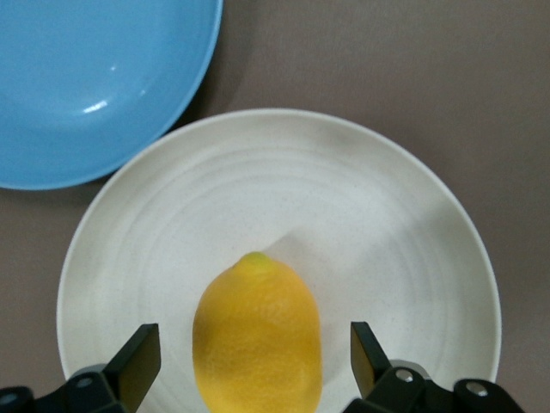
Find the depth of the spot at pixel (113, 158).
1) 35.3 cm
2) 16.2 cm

2

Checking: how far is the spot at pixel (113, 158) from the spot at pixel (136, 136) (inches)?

0.6 in

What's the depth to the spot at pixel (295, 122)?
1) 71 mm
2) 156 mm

2

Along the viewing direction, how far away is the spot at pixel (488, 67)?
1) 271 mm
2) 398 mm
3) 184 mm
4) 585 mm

3

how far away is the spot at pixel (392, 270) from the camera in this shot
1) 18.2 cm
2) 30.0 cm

1

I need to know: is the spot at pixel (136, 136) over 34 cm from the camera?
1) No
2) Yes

1

